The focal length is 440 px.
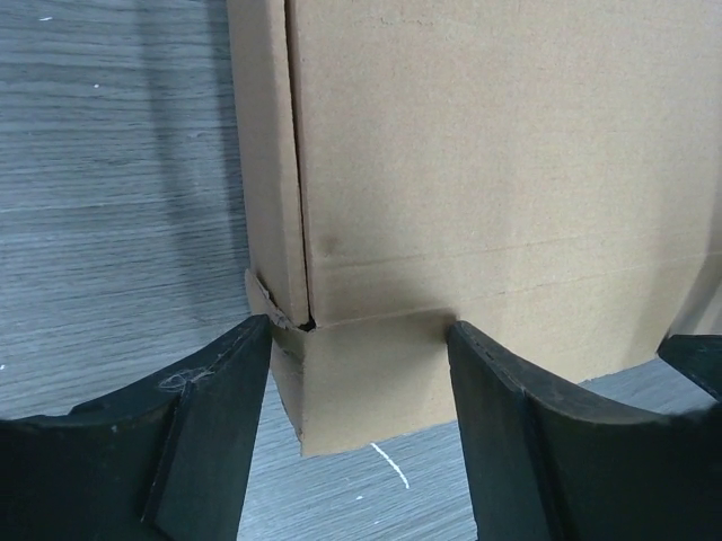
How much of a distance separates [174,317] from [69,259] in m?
0.04

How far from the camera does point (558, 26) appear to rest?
137 mm

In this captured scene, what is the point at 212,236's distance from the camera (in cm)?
17.3

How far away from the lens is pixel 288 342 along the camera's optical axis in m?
0.14

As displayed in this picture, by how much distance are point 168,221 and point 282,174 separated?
0.07m

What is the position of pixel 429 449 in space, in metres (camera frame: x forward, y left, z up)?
(0.250, -0.038, -0.100)

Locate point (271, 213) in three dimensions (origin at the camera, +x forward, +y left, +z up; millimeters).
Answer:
(131, 27, 18)

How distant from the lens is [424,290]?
140 mm

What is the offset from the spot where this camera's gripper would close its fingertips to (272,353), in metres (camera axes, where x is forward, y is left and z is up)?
(0.007, 0.029, -0.012)

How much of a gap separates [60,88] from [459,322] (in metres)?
0.15

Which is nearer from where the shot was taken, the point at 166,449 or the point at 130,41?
the point at 166,449

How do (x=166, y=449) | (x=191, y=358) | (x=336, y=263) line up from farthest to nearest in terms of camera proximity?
1. (x=336, y=263)
2. (x=191, y=358)
3. (x=166, y=449)

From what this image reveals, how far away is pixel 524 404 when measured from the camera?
0.262 feet

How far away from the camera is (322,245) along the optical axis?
121mm

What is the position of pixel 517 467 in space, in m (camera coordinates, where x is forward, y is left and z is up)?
(0.083, -0.029, -0.037)

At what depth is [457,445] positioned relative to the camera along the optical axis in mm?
259

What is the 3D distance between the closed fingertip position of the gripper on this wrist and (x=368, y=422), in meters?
0.04

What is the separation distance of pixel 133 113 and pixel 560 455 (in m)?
0.16

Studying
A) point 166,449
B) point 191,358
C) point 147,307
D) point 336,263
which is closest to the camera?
point 166,449

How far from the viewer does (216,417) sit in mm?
96

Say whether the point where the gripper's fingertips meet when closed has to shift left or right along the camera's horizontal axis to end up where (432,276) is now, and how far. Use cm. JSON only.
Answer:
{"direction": "right", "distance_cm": 2.5}

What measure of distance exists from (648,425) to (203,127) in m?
0.16

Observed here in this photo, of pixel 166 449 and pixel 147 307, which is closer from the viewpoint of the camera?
pixel 166 449

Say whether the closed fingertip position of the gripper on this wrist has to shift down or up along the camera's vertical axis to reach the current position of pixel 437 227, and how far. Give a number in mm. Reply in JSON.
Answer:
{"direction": "up", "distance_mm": 31}

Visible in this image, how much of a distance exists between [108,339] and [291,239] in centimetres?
9.6

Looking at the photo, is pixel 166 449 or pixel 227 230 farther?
pixel 227 230

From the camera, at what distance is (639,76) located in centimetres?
15.7
